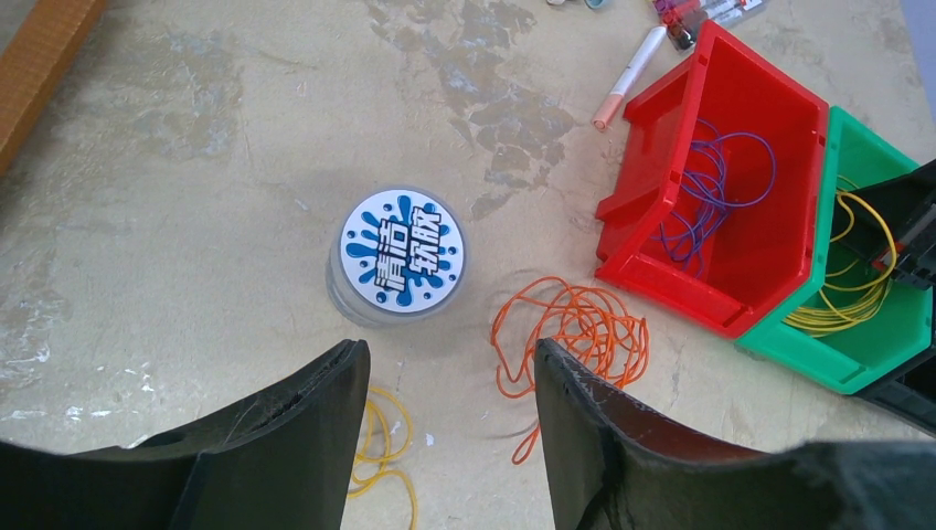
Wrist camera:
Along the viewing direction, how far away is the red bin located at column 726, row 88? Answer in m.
I'd say 0.343 metres.
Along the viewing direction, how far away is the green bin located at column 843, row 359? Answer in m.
I'd say 0.346 metres.
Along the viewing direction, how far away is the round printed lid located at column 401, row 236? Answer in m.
I'd say 0.222 metres.
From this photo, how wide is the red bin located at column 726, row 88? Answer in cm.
About 13.8 centimetres across.
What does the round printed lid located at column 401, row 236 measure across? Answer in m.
It measures about 0.057 metres.
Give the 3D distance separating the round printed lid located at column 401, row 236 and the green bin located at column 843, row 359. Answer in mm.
Close to 341 millimetres.
